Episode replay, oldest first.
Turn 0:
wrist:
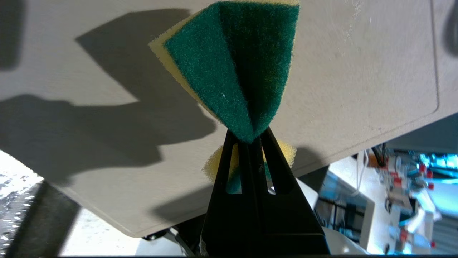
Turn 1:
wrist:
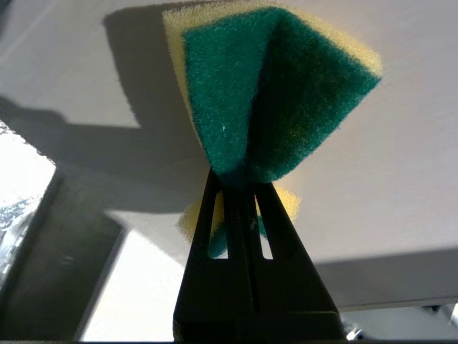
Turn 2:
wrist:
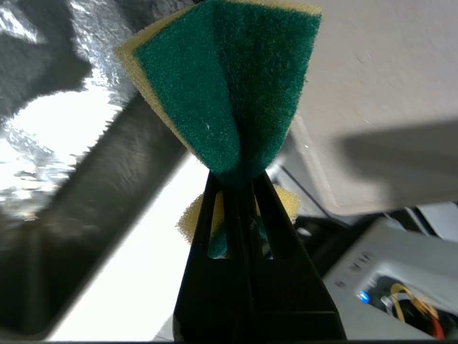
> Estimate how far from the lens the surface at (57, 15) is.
~0.38 metres
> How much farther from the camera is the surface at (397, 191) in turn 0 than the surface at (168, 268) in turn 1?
0.95 metres
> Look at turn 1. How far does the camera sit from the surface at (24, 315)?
~0.39 metres
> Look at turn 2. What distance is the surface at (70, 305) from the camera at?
~0.27 metres
